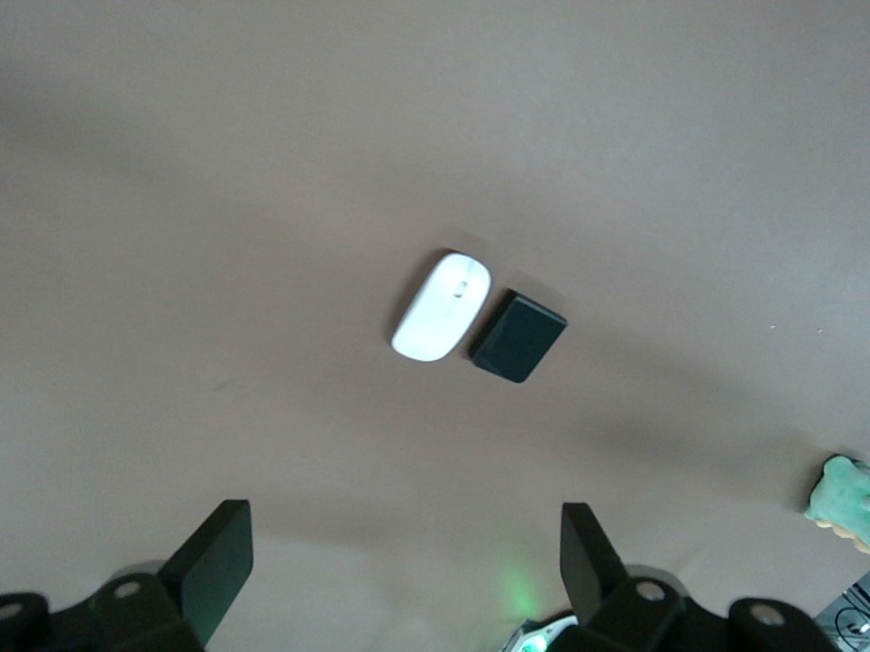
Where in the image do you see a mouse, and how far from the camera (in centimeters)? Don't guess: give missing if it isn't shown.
[441, 309], 47.1 cm
